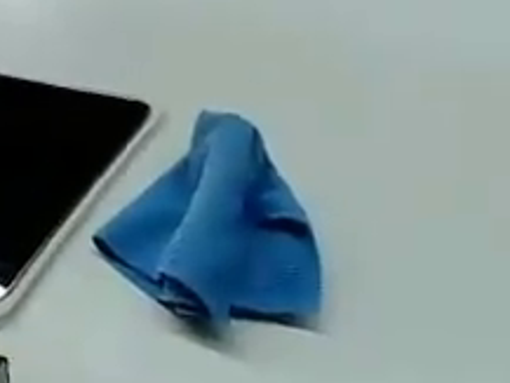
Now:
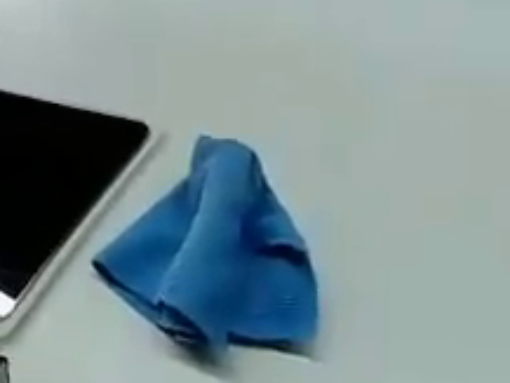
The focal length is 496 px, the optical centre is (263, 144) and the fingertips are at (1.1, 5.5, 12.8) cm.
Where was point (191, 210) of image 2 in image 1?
[191, 186]
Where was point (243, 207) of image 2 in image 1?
[244, 183]
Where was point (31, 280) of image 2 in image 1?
[30, 260]
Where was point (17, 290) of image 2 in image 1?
[15, 273]
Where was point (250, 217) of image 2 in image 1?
[251, 192]
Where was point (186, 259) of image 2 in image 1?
[187, 233]
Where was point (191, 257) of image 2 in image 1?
[192, 231]
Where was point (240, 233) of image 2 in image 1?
[242, 208]
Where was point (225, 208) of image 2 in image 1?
[227, 183]
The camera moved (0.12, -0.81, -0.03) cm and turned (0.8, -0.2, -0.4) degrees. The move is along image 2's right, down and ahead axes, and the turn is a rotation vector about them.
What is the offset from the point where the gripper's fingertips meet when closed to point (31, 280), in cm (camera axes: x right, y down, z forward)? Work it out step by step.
In image 1: (30, 260)
Lens distortion: too large to triangulate
Depth ≈ 21.3 cm
Right of the camera ≈ -11.1 cm
Down from the camera ≈ 6.5 cm
From the fingertips = (right, down, depth) − fingertips = (-11.1, 6.5, 21.3) − (1.1, 5.5, 12.8) = (-12.2, 1.0, 8.5) cm
Between the fingers? no
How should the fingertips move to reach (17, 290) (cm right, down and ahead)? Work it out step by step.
In image 1: (15, 273)
Lens distortion: too large to triangulate
Depth ≈ 20.9 cm
Right of the camera ≈ -11.8 cm
Down from the camera ≈ 7.0 cm
From the fingertips = (right, down, depth) − fingertips = (-11.8, 7.0, 20.9) − (1.1, 5.5, 12.8) = (-12.9, 1.5, 8.1) cm
Between the fingers? no
